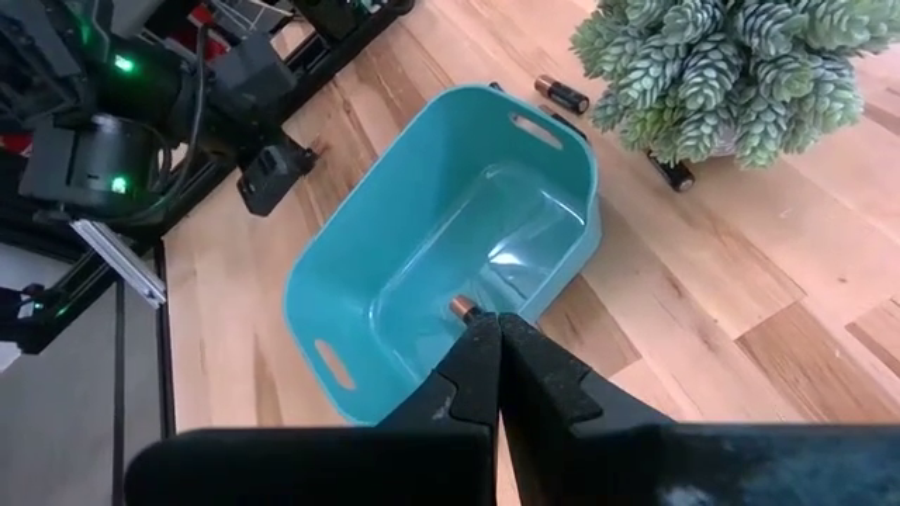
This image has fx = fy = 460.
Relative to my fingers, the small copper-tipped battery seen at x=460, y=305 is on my left.
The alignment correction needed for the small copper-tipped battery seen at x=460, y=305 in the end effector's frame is 10 millimetres to the left and 94 millimetres down.
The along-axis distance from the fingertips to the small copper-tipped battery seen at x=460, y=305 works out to 200 millimetres.
